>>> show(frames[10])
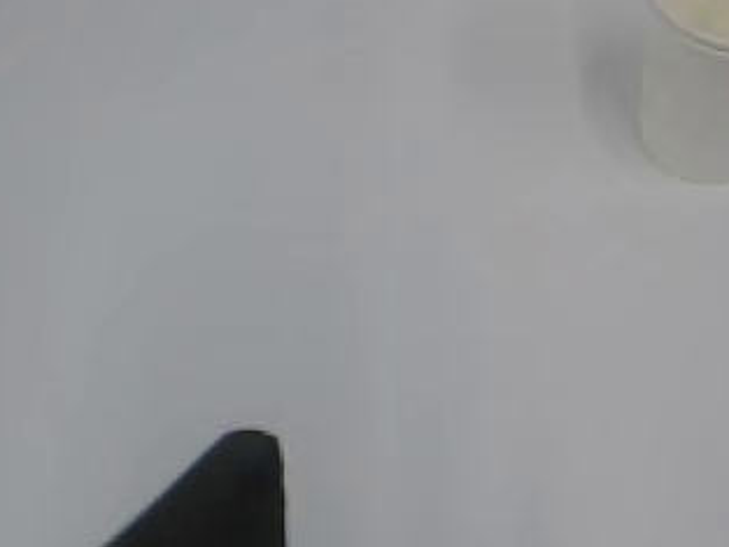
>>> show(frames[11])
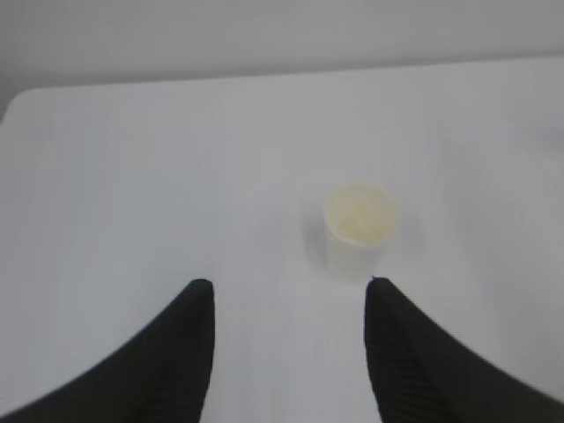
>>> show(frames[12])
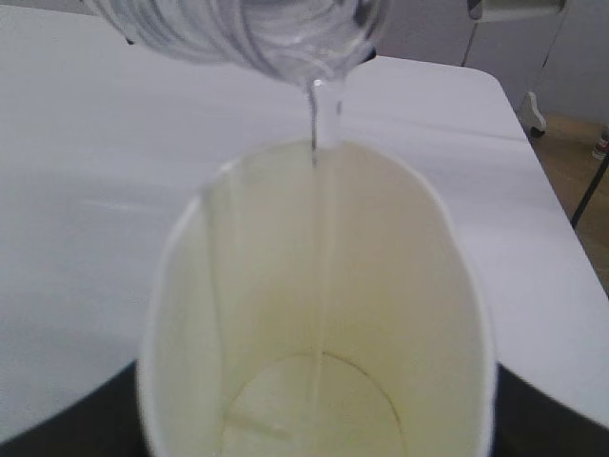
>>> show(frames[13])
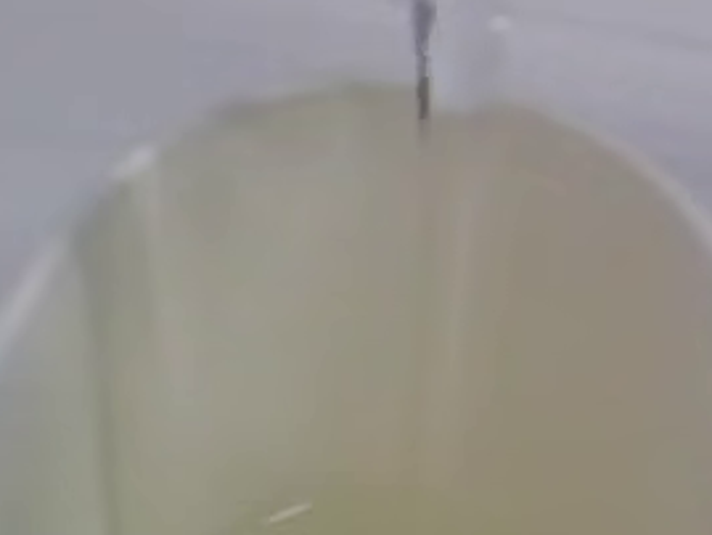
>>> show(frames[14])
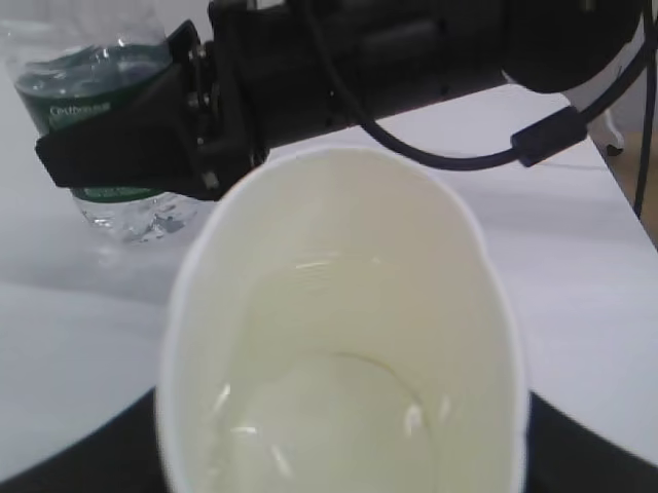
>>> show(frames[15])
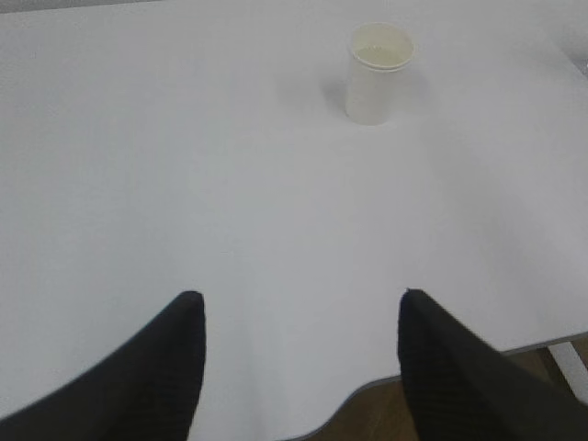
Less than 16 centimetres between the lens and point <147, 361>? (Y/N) Y.
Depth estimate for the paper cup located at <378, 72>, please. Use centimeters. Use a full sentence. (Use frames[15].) Looking through the camera, the paper cup located at <378, 72> is about 44.2 centimetres away.
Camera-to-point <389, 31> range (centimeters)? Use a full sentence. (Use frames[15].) The estimated depth of point <389, 31> from the camera is 48.3 centimetres.
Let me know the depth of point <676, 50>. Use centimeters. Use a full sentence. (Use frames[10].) The camera sees point <676, 50> at a depth of 39.0 centimetres.
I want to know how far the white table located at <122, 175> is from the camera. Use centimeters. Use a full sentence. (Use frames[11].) The white table located at <122, 175> has a depth from the camera of 53.4 centimetres.
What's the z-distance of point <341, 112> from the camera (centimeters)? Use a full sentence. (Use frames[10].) Along the camera's viewing axis, point <341, 112> is 46.7 centimetres out.
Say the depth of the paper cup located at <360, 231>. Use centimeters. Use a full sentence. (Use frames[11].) The paper cup located at <360, 231> sits 40.3 centimetres from the camera.
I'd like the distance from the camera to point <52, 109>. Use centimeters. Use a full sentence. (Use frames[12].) Point <52, 109> sits 36.2 centimetres from the camera.
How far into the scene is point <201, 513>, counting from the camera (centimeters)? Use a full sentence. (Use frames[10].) Point <201, 513> appears at a camera distance of 10.1 centimetres.
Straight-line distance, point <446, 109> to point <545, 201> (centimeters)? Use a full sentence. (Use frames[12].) The segment joining point <446, 109> and point <545, 201> has a length of 13.8 centimetres.
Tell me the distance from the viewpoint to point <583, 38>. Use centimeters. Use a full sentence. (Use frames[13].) The picture puts point <583, 38> at a depth of 40.3 centimetres.
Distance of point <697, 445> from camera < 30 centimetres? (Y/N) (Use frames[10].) N.
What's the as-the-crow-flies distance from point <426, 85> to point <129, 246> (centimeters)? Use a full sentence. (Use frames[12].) In the real scene, point <426, 85> and point <129, 246> are separated by 34.1 centimetres, point to point.
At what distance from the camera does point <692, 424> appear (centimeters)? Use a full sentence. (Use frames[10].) The z-distance from the camera to point <692, 424> is 37.6 centimetres.
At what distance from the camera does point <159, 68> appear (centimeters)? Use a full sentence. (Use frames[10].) Looking through the camera, point <159, 68> is about 48.6 centimetres away.
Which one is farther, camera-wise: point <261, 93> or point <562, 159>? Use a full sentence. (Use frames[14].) Of point <261, 93> and point <562, 159>, the more distant from the viewpoint is point <562, 159>.
